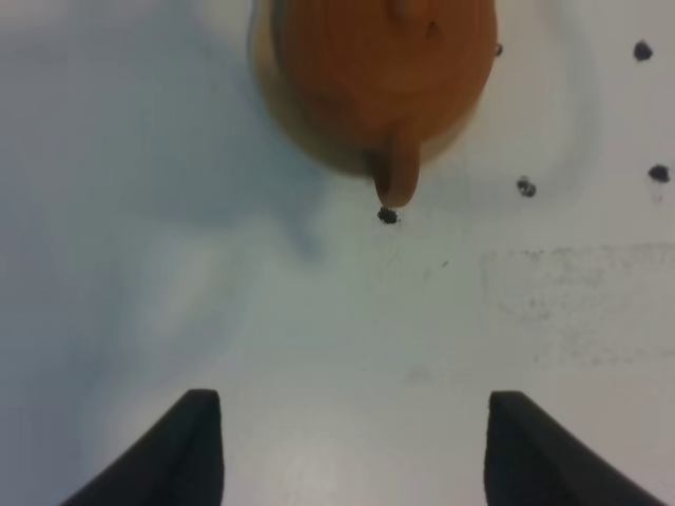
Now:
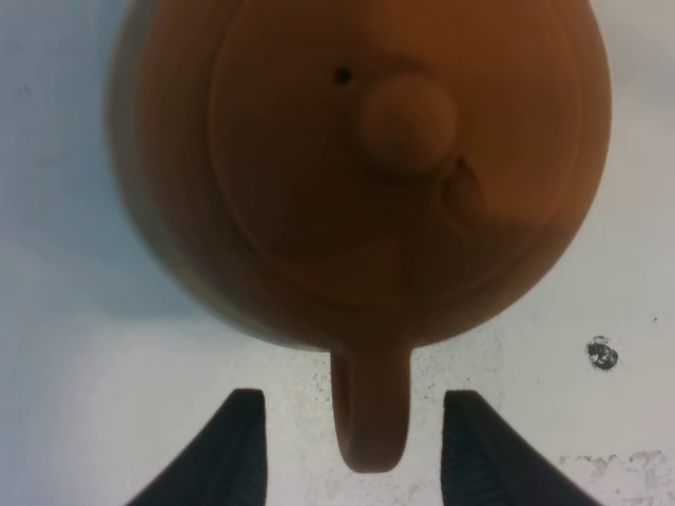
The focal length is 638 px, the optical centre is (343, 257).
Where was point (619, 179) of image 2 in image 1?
[522, 84]
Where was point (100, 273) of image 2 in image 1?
[241, 144]
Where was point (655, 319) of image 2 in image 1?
[554, 165]
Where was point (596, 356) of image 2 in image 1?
[523, 188]
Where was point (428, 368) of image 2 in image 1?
[426, 198]
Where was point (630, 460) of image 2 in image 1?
[552, 254]
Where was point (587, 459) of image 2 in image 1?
[526, 253]
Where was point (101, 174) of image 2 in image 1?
[241, 89]
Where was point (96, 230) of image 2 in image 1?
[239, 120]
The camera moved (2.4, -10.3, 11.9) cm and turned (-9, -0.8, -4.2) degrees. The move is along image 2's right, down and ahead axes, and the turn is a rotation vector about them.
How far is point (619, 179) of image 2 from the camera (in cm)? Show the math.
In image 1: (522, 84)
Lens distortion: small
With the camera's turn undone = (522, 84) rotated by (9, 0.8, 4.2) degrees = (559, -15)
Disparity in y = -15 − 179 = -194 px
Pixels from centre = -15 − 257 = -272 px
Depth = (focal length × move down − pixels from centre × move ahead) / disparity = (638 × (-10.3) − (-272) × 11.9) / (-194) = (-6571.4 − (-3236.8)) / (-194) = -3334.6 / (-194) = 17.2 cm
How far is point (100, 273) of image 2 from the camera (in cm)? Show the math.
In image 1: (241, 144)
Lens distortion: small
With the camera's turn undone = (241, 144) rotated by (9, 0.8, 4.2) degrees = (259, 30)
Disparity in y = 30 − 273 = -243 px
Pixels from centre = 30 − 257 = -227 px
Depth = (focal length × move down − pixels from centre × move ahead) / disparity = (638 × (-10.3) − (-227) × 11.9) / (-243) = (-6571.4 − (-2701.3)) / (-243) = -3870.1 / (-243) = 15.9 cm
